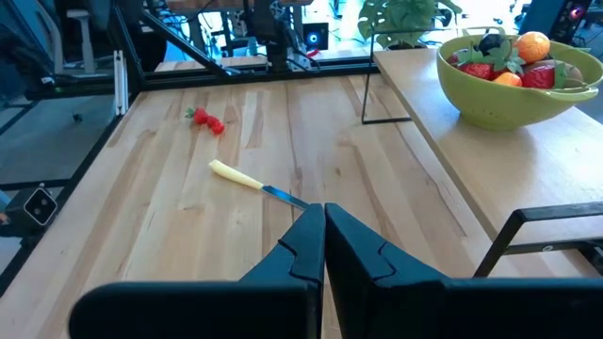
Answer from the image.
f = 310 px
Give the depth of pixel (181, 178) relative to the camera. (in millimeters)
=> approx. 517mm
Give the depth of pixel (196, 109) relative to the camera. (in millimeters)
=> approx. 653mm
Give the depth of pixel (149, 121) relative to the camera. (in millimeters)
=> approx. 659mm
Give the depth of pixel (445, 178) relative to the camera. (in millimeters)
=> approx. 494mm
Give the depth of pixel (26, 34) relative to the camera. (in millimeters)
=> approx. 689mm
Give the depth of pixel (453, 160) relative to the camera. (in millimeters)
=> approx. 309mm
